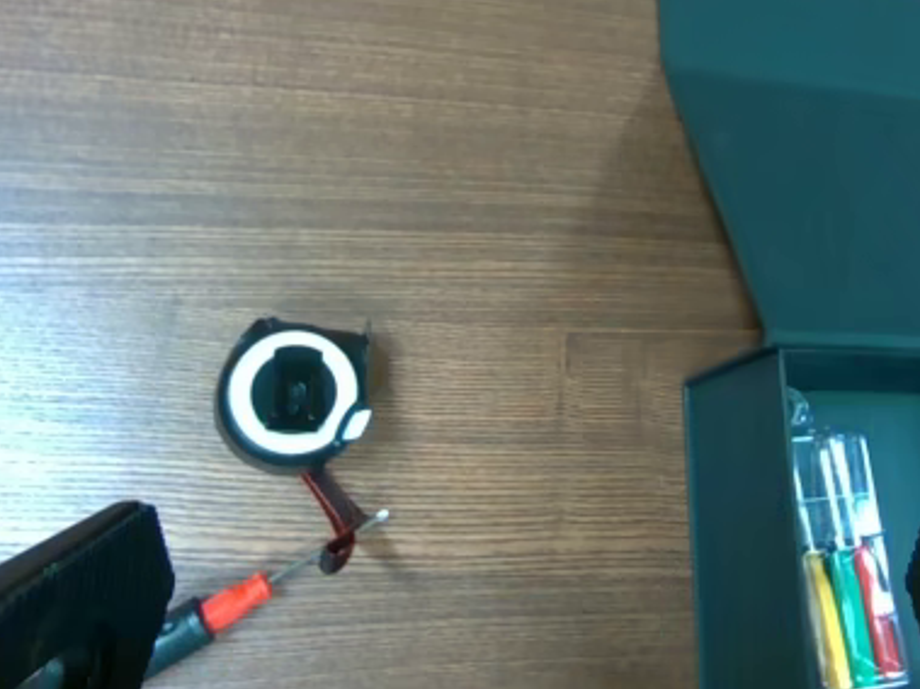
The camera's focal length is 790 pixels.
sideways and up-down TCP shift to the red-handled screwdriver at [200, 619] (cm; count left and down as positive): 12.1, 16.2
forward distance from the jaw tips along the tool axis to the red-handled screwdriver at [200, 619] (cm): 12.1
